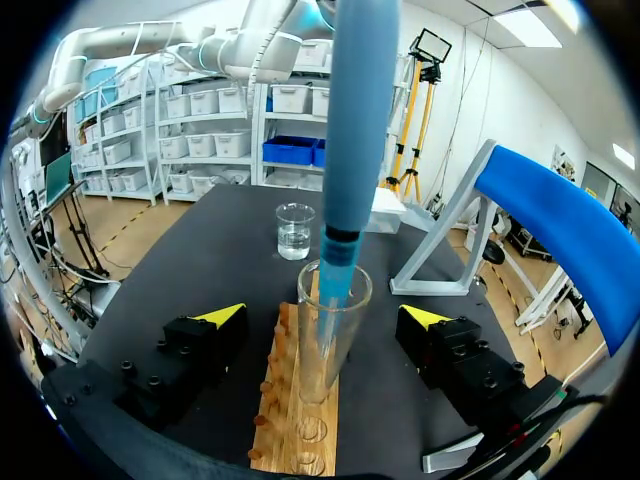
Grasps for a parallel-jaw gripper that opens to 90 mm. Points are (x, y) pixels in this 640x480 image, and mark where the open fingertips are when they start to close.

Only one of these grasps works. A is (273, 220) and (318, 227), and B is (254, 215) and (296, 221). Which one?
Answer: A

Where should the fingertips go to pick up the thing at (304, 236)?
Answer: [[270, 224], [318, 227]]

